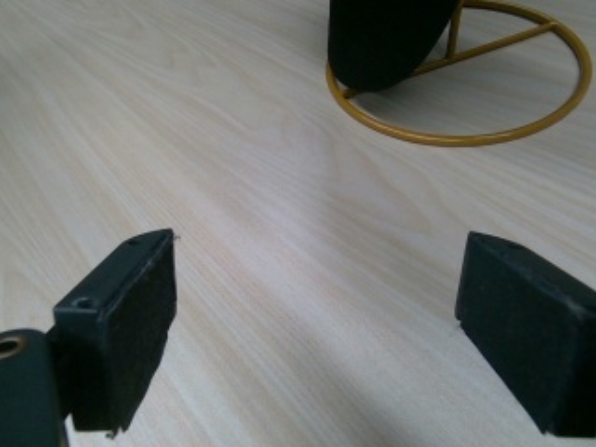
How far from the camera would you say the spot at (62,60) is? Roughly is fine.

approx. 34 centimeters

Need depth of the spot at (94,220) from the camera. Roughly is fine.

approx. 22 centimeters

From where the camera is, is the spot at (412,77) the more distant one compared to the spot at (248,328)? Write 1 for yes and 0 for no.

1

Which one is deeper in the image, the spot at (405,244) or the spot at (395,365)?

the spot at (405,244)

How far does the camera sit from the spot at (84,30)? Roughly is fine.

approx. 37 centimeters

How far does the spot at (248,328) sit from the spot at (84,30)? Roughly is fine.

approx. 35 centimeters

